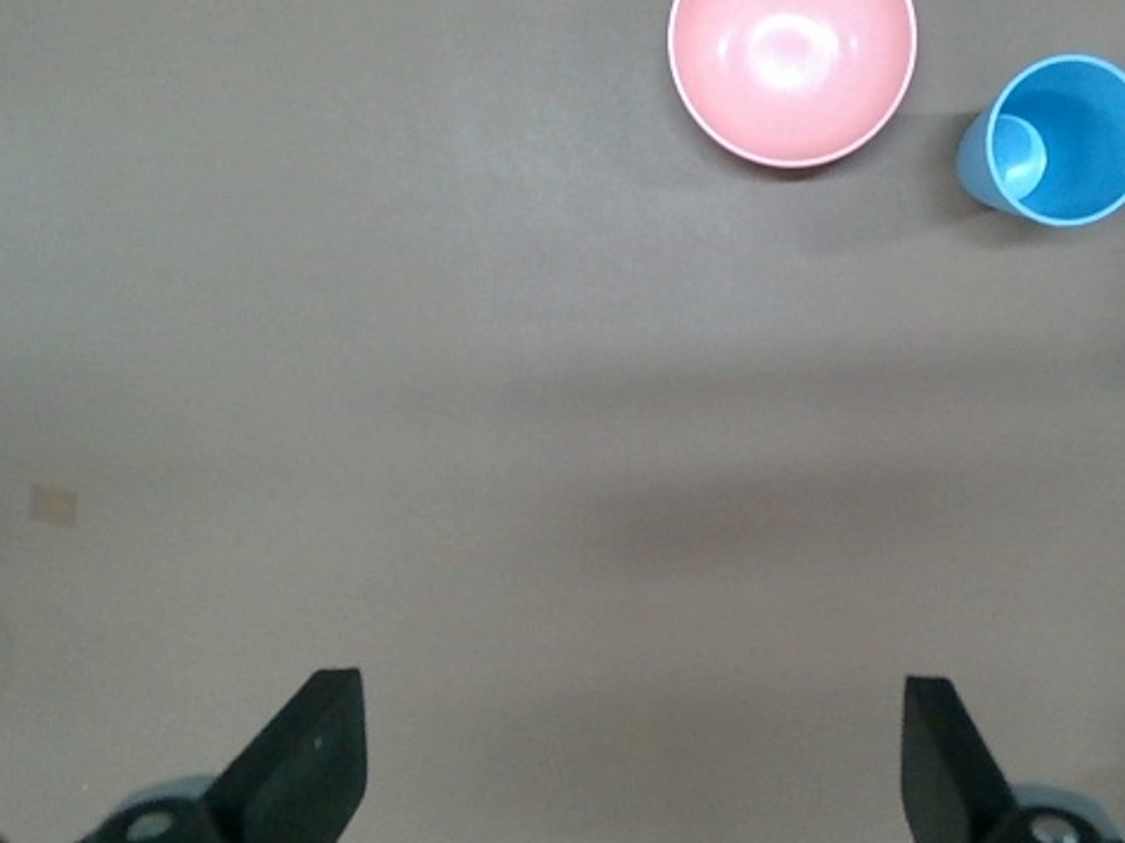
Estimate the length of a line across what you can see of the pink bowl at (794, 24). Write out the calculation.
Real size: about 13.5 cm
Opposite edges: (669, 39), (915, 39)
Size in pixels = 915 - 669 = 246 px
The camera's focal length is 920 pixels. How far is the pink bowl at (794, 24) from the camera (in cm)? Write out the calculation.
Depth = focal length * real size / size in pixels = 920 * 13.5 / 246 = 50.5 cm
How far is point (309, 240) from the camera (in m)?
0.561
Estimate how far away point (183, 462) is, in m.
0.578
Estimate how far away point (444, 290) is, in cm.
56.5
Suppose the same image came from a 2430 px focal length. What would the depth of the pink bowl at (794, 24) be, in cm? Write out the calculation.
Depth = focal length * real size / size in pixels = 2430 * 13.5 / 246 = 133.4 cm
